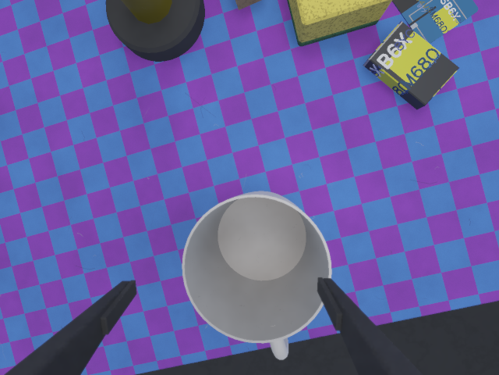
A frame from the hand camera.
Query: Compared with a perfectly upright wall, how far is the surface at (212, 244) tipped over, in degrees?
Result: 2 deg.
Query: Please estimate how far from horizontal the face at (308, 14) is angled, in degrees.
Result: 0 deg.
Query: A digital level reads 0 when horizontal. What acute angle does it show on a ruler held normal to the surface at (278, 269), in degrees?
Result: 90 deg.
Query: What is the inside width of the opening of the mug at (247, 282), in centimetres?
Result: 8.9 cm.
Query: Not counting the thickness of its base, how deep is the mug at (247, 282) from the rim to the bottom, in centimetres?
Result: 8.8 cm.
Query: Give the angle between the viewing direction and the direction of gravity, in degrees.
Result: 5 deg.
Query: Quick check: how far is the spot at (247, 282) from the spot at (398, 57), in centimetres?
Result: 23.9 cm.
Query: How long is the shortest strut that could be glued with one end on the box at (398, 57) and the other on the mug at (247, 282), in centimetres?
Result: 13.7 cm.
